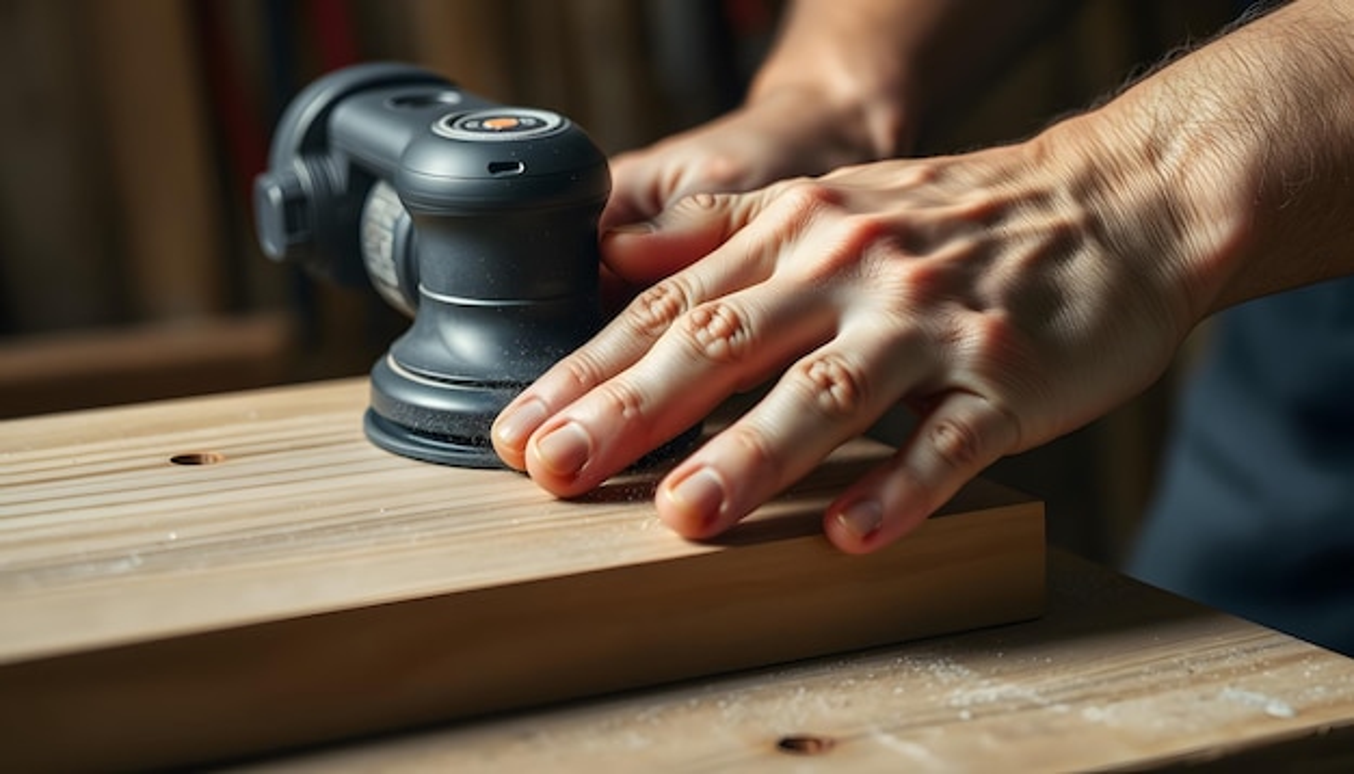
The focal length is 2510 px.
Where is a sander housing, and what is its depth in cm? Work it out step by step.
Position in the image: (442, 241)
Opposite edges: (351, 68), (498, 465)
Span in pixels = √((498 − 351)² + (465 − 68)²) = 423 px
Real span ≈ 12.5 cm
Depth = focal length × real span / span in pixels = 2510 × 12.5 / 423 = 74.2 cm
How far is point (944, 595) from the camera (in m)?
0.678
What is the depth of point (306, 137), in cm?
84.8
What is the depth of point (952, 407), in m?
0.687
